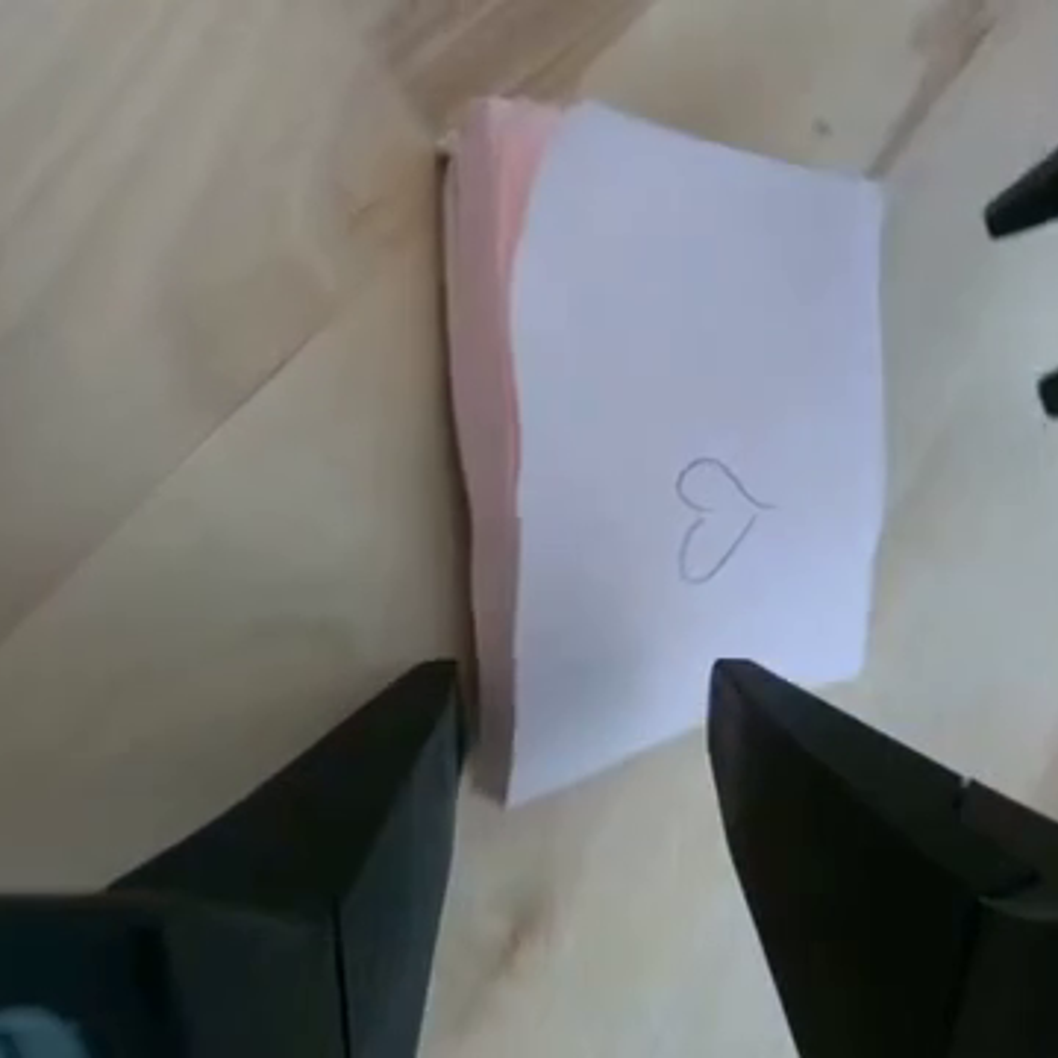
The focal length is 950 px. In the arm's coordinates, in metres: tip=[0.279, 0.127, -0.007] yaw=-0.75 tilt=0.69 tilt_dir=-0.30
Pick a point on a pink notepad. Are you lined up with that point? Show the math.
Pink notepad: pixel (662, 263)
Spot straight below the gripper: (572, 695)
Gap right in the picture ≈ 0.013 m
Gap up in the picture ≈ 0.050 m
Picture right, in the arm's axes = (cos(yaw), sin(yaw)) = (cos(-0.75), sin(-0.75)) = (0.732, -0.682)
Picture up, in the arm's axes = (-sin(yaw), cos(yaw)) = (0.682, 0.732)
Move = gap right · picture right + gap up · picture up = 0.013 · (0.732, -0.682) + 0.050 · (0.682, 0.732) = (0.044, 0.028) m
Target = tip + move = (0.279, 0.127) + (0.044, 0.028) = (0.323, 0.155) m
Length of the move = √(0.044² + 0.028²) = 0.052 m
Lined up (within 0.02 m)? 0.052 ≥ 0.02, so no
